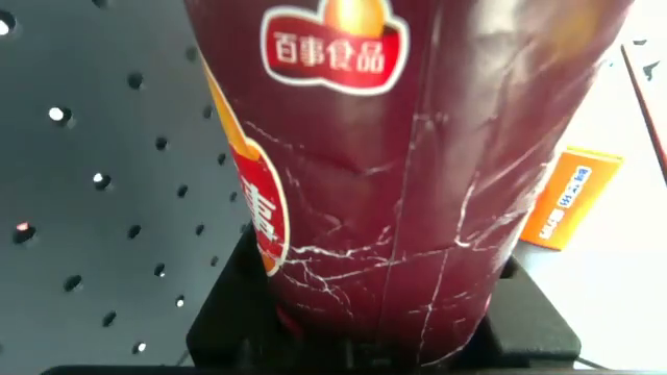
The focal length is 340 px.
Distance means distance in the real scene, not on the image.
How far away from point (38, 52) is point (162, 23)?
41mm

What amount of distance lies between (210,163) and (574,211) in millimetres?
265

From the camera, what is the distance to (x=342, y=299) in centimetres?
6.1

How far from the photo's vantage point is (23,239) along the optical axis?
0.103m

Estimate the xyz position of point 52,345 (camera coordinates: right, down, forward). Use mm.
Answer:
(-98, 54, 119)

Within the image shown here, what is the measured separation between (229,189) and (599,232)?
0.316 m

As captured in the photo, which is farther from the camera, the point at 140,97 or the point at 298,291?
the point at 140,97

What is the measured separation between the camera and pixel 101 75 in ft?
0.359

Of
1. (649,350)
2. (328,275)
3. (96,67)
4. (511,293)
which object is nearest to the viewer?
(328,275)

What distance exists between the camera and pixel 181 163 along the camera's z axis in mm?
149

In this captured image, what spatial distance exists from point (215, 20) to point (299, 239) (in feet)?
0.105

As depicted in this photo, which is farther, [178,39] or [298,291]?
[178,39]

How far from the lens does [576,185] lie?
249 millimetres

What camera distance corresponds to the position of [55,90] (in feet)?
0.327

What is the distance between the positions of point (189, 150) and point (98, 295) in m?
0.067

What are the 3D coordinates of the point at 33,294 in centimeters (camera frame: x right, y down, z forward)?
(-9.6, 3.3, 10.9)

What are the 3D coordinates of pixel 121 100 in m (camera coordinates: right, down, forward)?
(-0.073, -0.032, 0.117)

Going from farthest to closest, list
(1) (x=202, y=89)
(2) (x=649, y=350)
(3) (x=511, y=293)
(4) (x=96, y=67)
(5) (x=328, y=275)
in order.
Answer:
(2) (x=649, y=350), (1) (x=202, y=89), (4) (x=96, y=67), (3) (x=511, y=293), (5) (x=328, y=275)

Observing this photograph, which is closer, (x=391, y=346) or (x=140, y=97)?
(x=391, y=346)

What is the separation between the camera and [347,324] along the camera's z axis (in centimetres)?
6.5

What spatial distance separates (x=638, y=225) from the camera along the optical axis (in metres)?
0.306

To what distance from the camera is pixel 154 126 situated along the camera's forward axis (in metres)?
0.132

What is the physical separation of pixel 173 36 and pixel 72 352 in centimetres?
12.4
